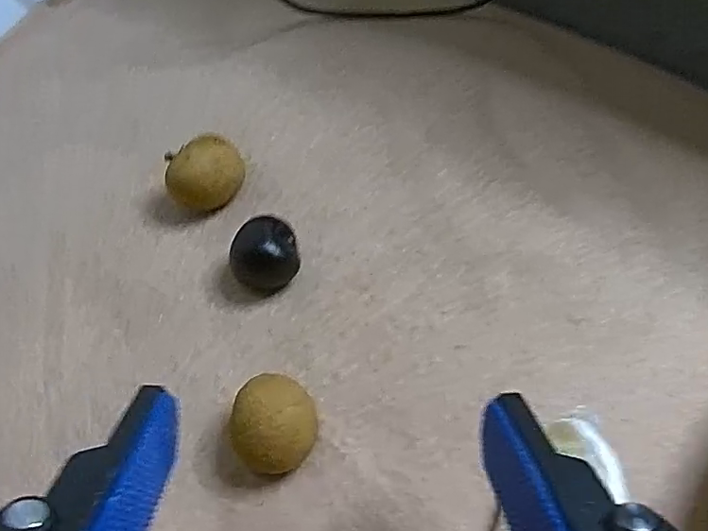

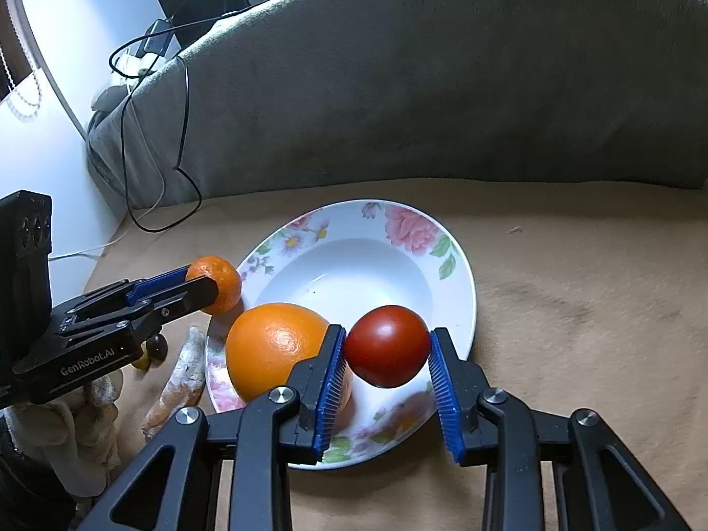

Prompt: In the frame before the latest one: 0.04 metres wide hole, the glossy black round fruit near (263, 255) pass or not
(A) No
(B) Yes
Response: B

